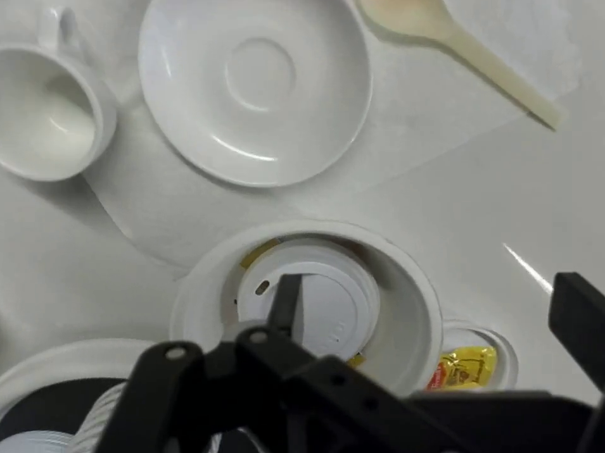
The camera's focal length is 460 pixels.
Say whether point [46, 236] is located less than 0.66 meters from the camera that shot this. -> yes
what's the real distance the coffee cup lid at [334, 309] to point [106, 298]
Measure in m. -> 0.152
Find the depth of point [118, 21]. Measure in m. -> 0.250
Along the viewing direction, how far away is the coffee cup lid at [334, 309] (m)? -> 0.283
